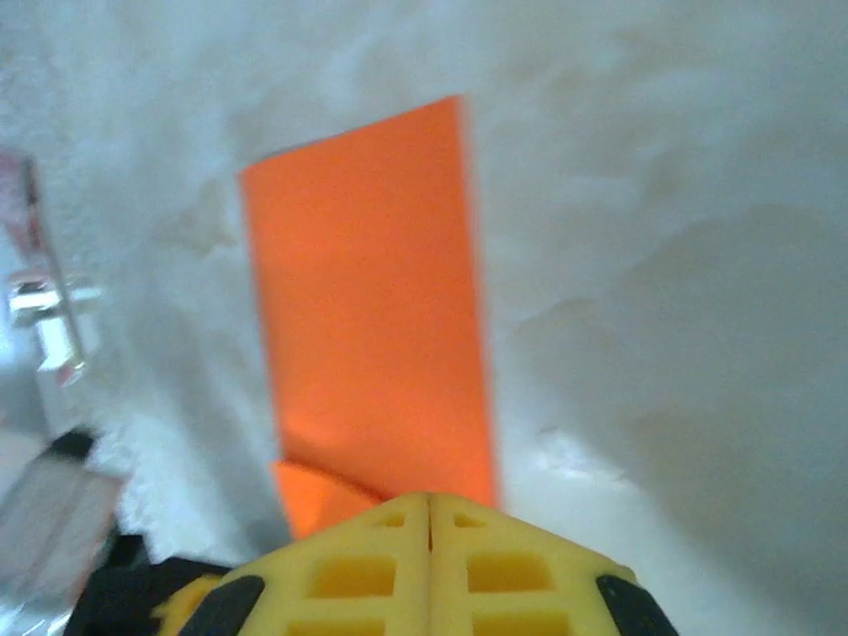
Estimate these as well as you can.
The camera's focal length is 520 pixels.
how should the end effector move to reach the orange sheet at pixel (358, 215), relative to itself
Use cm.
left by 1.7, up by 3.9 and forward by 6.6
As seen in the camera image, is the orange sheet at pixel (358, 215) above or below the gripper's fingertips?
above
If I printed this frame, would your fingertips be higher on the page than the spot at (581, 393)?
no
